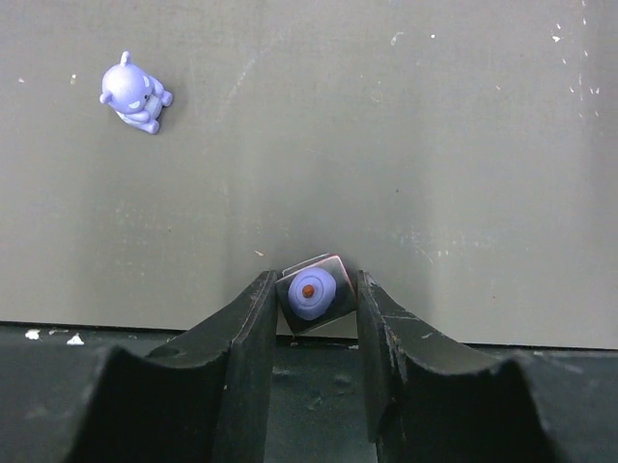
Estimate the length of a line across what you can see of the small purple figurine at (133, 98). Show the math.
True size ≈ 2.0 cm
Edge pixels: (119, 116), (153, 77)
Apparent size = sqrt((153 - 119)^2 + (116 - 77)^2) = 52 px
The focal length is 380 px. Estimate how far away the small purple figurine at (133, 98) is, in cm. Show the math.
Distance from the camera = focal length * true size / apparent size = 380 * 2.0 / 52 = 14.6 cm
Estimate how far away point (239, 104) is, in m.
0.16
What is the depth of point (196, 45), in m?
0.16
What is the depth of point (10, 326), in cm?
14.8
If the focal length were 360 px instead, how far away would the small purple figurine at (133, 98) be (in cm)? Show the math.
Distance from the camera = focal length * true size / apparent size = 360 * 2.0 / 52 = 13.8 cm
